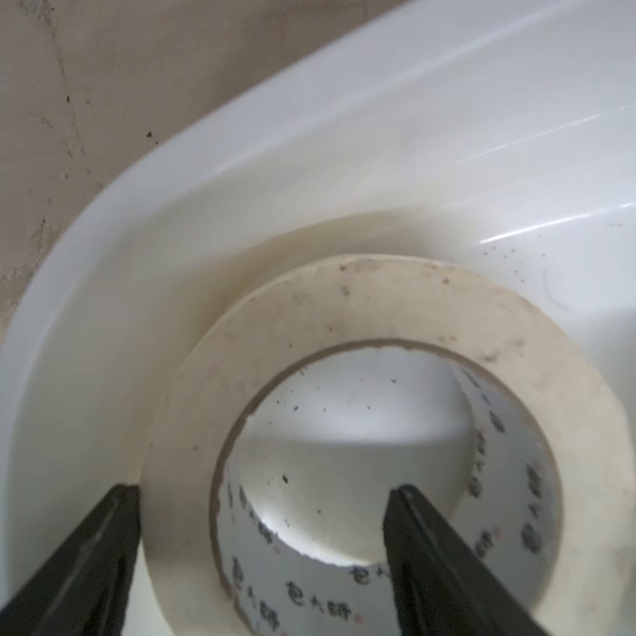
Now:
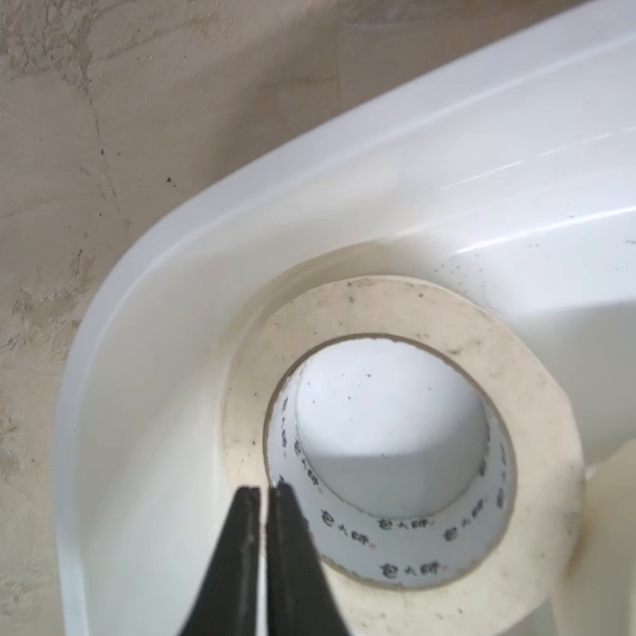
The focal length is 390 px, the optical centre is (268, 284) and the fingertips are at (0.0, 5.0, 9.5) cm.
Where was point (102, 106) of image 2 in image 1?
[67, 42]
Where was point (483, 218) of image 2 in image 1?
[543, 190]
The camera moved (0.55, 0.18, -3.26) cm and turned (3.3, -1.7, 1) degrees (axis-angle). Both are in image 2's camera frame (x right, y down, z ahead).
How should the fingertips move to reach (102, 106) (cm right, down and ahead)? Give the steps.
Match in image 1: (67, 42)
Lens distortion: small
With the camera's turn undone = (67, 42) rotated by (-3.3, 1.7, -1) degrees = (84, 78)
Parallax in y = 78 − 106 = -28 px
Pixels from centre = 78 − 284 = -206 px
Depth = (focal length × move down − pixels from centre × move ahead) ÷ parallax = (390 × 0.18 − (-206) × (-3.26)) ÷ (-28) = (70.2 − 671.56) ÷ (-28) = -601.36 ÷ (-28) = 21.5 cm
Right of the camera ≈ -9.2 cm
Down from the camera ≈ -9.2 cm
Offset = (right, down, depth) − fingertips = (-9.2, -9.2, 21.5) − (0.0, 5.0, 9.5) = (-9.2, -14.2, 12.0) cm
Between the fingers? no
